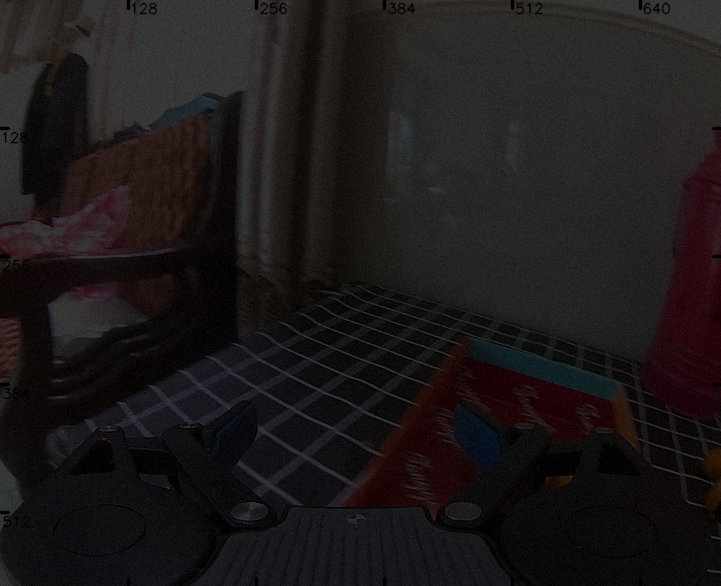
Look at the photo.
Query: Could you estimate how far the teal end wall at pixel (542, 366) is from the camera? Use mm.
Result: 301 mm.
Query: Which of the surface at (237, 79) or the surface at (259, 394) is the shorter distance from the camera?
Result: The surface at (259, 394).
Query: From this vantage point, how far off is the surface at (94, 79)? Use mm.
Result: 1213 mm.
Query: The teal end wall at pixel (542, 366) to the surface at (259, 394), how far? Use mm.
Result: 263 mm.
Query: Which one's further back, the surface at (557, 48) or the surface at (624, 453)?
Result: The surface at (557, 48).
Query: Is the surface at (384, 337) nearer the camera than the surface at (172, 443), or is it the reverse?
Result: The surface at (172, 443).
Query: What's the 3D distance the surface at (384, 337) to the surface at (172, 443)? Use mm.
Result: 381 mm.
